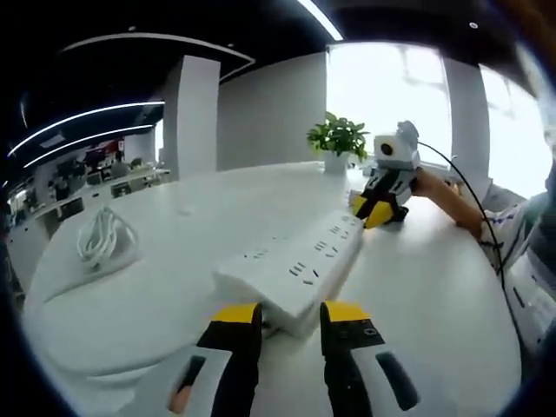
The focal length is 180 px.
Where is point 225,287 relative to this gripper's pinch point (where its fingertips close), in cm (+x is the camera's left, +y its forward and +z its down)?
(4.4, 0.6, 0.5)

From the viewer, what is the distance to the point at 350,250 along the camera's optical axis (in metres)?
0.192

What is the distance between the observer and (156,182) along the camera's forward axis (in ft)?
7.431

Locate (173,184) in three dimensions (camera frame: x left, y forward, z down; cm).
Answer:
(47.0, 65.8, -13.4)

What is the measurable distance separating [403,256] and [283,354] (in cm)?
19.0

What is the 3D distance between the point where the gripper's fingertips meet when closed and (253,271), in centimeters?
2.5

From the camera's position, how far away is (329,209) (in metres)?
0.370

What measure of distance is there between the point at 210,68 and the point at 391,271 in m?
3.564

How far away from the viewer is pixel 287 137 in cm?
259.2

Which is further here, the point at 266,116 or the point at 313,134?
the point at 266,116

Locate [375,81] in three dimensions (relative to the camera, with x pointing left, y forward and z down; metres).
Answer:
(-1.126, 1.613, -1.687)

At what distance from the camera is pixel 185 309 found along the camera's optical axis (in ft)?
0.401

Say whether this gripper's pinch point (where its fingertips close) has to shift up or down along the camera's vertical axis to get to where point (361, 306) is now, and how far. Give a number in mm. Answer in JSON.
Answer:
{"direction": "down", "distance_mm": 26}

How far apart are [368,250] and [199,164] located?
124.44 inches

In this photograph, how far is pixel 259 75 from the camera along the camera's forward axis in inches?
96.66

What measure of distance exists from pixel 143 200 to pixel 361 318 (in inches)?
23.77

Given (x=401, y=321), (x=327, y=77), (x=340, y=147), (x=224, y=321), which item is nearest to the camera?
(x=224, y=321)

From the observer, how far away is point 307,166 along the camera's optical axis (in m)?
1.289

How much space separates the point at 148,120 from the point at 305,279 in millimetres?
5335

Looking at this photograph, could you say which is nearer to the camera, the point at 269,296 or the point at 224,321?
the point at 224,321

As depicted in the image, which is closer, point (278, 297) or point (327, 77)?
point (278, 297)

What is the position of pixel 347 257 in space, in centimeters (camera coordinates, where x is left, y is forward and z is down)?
(-6.6, 18.4, 4.4)

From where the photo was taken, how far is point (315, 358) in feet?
0.301

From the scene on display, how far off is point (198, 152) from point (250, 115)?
1.099 metres

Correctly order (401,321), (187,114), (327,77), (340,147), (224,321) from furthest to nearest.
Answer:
(187,114)
(327,77)
(340,147)
(401,321)
(224,321)

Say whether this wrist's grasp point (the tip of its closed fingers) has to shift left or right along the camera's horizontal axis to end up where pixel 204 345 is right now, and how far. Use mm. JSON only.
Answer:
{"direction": "left", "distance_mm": 34}

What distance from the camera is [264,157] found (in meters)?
2.908
